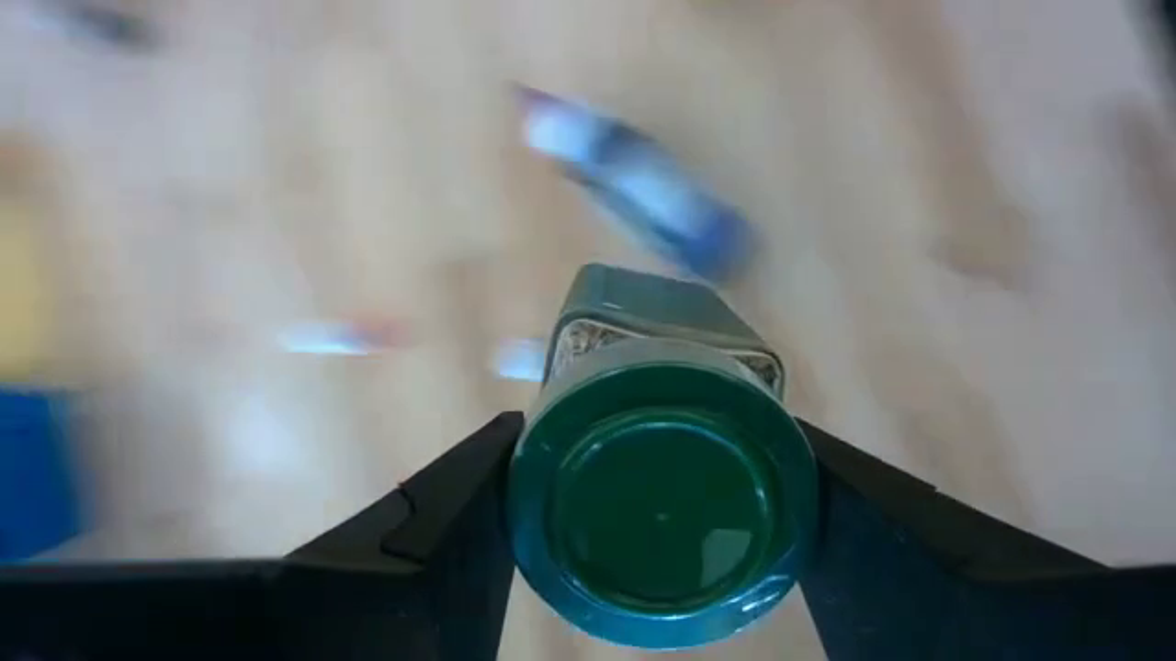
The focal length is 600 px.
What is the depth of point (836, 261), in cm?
26.0
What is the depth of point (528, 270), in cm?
29.7
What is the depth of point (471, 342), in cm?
30.6
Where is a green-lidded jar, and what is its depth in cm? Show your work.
Pixel: (664, 494)
Edges: (527, 422), (814, 513)
Size in pixels = √((814 - 527)² + (513 - 422)²) = 301 px
Real size ≈ 4.1 cm
Depth = focal length × real size / size in pixels = 600 × 4.1 / 301 = 8.2 cm
